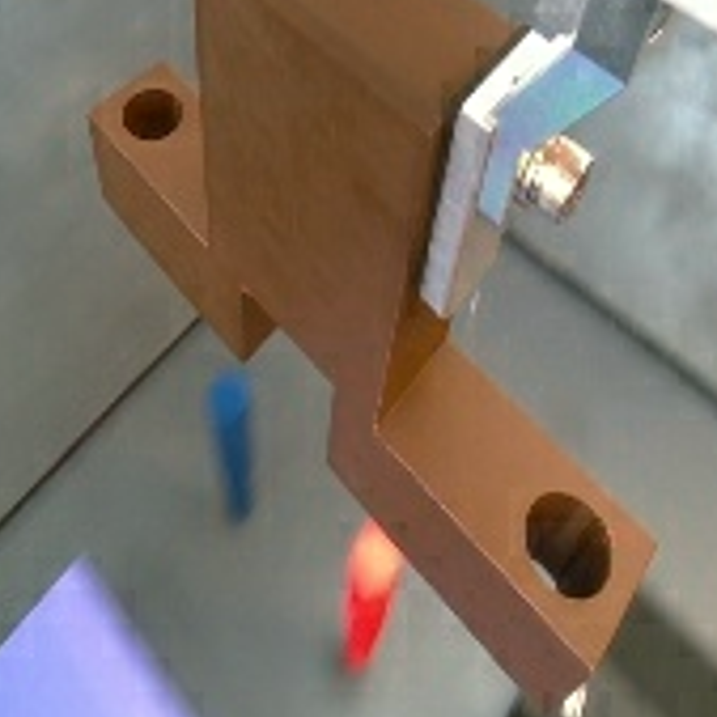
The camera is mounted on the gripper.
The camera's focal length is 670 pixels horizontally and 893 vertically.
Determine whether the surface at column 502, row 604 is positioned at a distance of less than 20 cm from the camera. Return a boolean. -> True
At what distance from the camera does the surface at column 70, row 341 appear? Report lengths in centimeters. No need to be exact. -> 41 cm.
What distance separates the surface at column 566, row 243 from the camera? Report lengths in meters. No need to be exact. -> 0.51 m.
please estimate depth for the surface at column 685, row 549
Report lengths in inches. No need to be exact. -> 17 in.
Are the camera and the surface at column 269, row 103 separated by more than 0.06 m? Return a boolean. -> True
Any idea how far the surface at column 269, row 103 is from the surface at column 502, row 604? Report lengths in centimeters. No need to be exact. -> 10 cm.
